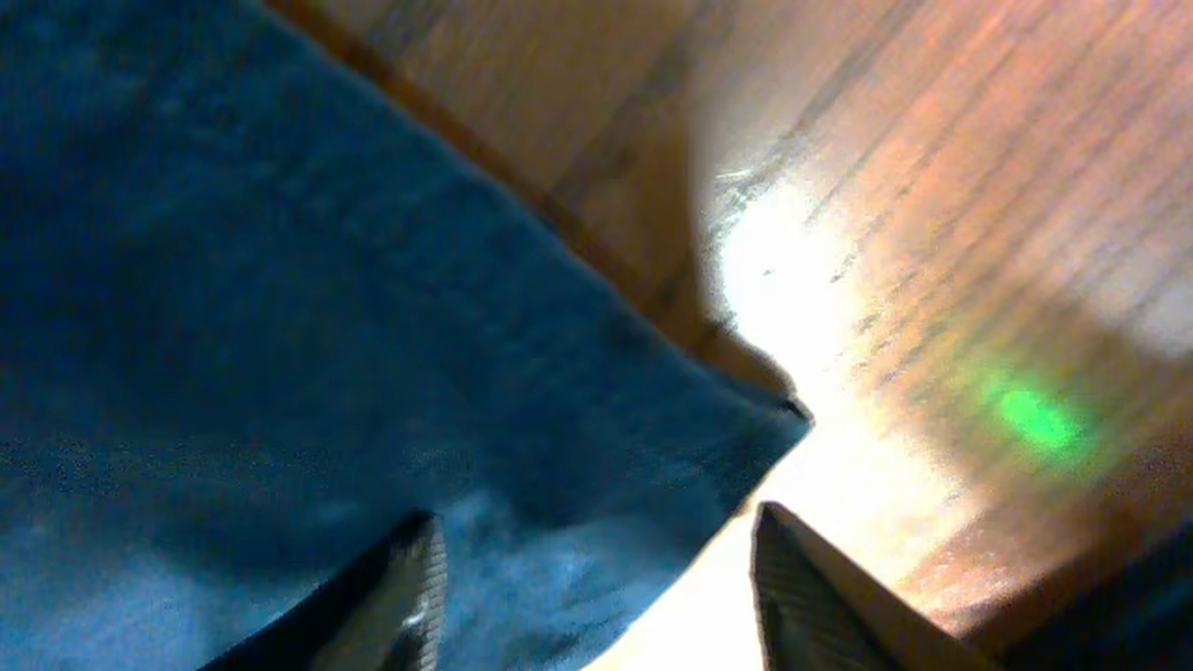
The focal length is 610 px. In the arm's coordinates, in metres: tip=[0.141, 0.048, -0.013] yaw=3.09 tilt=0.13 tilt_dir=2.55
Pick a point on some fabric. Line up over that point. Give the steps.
Fabric: pixel (321, 351)
Spot straight below the gripper: (589, 555)
Gap right in the picture ≈ -0.032 m
Gap up in the picture ≈ 0.039 m
Picture right, in the arm's axes = (cos(yaw), sin(yaw)) = (cos(3.09), sin(3.09)) = (-0.999, 0.052)
Picture up, in the arm's axes = (-sin(yaw), cos(yaw)) = (-0.052, -0.999)
Move = gap right × picture right + gap up × picture up = -0.032 × (-0.999, 0.052) + 0.039 × (-0.052, -0.999) = (0.030, -0.041) m
New position = tip + move = (0.141, 0.048) + (0.030, -0.041) = (0.171, 0.007) m
Length of the move = √(0.030² + (-0.041)²) = 0.051 m
Lined up already (within 0.02 m)? 0.051 ≥ 0.02, so no
